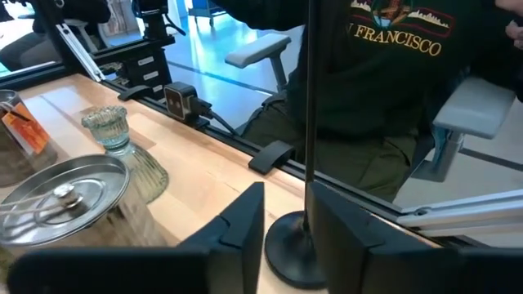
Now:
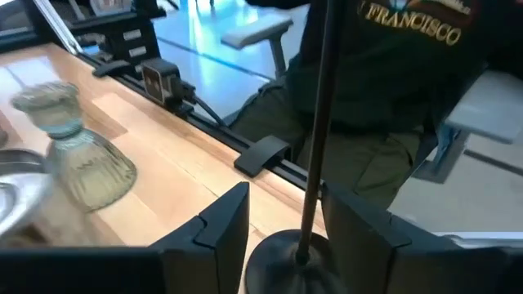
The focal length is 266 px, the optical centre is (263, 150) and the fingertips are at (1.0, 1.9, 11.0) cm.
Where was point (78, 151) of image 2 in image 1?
[125, 159]
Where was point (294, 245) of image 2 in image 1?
[300, 220]
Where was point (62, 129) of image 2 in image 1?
[115, 142]
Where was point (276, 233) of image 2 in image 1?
[286, 214]
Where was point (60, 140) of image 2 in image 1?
[113, 150]
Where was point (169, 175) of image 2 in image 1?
[195, 176]
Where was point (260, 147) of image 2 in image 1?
[268, 150]
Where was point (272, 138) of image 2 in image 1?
[279, 142]
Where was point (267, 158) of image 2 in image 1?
[275, 159]
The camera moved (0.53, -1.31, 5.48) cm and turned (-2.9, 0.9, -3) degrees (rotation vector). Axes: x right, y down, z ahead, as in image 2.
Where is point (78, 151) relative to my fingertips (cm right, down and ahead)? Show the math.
Same point in image 1: (125, 159)
Lens distortion: small
With the camera's turn undone = (125, 159) rotated by (2.9, -0.9, 3) degrees = (120, 138)
Parallax in x = 120 - 78 = 42 px
Pixels from centre = 120 - 263 = -143 px
Depth = (focal length * move right - pixels from centre * move ahead) / parallax = (266 * 0.53 - (-143) * 5.48) / 42 = (140.98 - (-783.64)) / 42 = 924.62 / 42 = 22.0 cm
Right of the camera ≈ -15.5 cm
Down from the camera ≈ 0.1 cm
From the fingertips = (right, down, depth) - fingertips = (-15.5, 0.1, 22.0) - (1.0, 1.9, 11.0) = (-16.5, -1.8, 11.0) cm
Between the fingers? no
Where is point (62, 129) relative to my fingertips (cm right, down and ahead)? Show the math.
Same point in image 1: (115, 142)
Lens distortion: small
With the camera's turn undone = (115, 142) rotated by (2.9, -0.9, 3) degrees = (110, 120)
Parallax in x = 110 - 62 = 48 px
Pixels from centre = 110 - 263 = -153 px
Depth = (focal length * move right - pixels from centre * move ahead) / parallax = (266 * 0.53 - (-153) * 5.48) / 48 = (140.98 - (-838.44)) / 48 = 979.42 / 48 = 20.4 cm
Right of the camera ≈ -15.6 cm
Down from the camera ≈ -1.7 cm
From the fingertips = (right, down, depth) - fingertips = (-15.6, -1.7, 20.4) - (1.0, 1.9, 11.0) = (-16.6, -3.6, 9.4) cm
Between the fingers? no
